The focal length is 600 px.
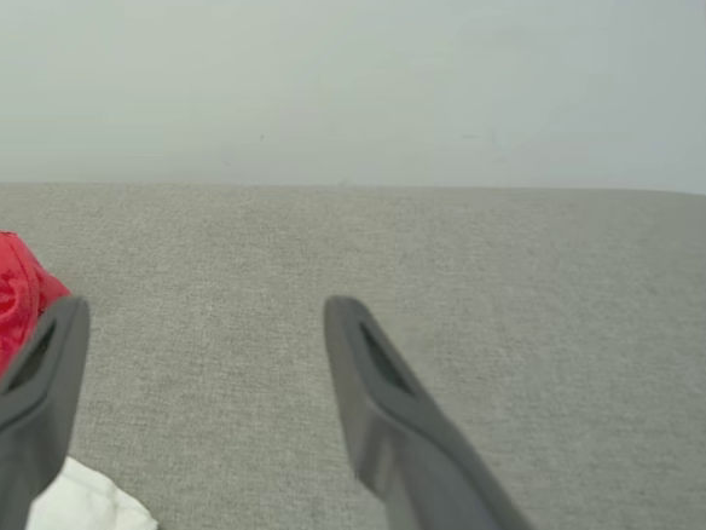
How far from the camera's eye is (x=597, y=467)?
10.85 inches

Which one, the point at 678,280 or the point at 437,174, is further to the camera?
the point at 437,174

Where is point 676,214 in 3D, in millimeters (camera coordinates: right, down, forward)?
(219, -35, 474)

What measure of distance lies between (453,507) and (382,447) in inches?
0.54

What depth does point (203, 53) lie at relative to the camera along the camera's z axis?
0.577m

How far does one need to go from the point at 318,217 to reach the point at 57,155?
380 millimetres

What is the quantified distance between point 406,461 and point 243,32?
0.561 metres

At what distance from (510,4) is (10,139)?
533 mm

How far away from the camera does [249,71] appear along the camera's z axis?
0.591 meters

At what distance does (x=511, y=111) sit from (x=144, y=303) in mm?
441

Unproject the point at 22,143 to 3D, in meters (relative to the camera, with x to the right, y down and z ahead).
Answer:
(-0.376, -0.144, 0.617)

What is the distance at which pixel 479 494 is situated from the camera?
7.5 cm

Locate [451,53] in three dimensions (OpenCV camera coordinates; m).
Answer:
(0.088, -0.198, 0.596)

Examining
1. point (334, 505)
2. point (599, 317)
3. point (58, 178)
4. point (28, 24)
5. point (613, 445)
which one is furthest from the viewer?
point (58, 178)

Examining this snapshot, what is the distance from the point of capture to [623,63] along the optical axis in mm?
611

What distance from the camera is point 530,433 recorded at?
28.5 cm

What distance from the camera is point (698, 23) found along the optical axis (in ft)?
1.949

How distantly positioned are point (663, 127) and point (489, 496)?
0.657m

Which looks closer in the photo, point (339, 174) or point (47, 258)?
point (47, 258)

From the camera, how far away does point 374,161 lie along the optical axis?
658 millimetres

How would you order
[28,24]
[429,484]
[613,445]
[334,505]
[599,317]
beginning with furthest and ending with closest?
[28,24]
[599,317]
[613,445]
[334,505]
[429,484]

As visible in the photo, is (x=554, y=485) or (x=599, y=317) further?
(x=599, y=317)

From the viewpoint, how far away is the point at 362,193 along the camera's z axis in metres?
0.476
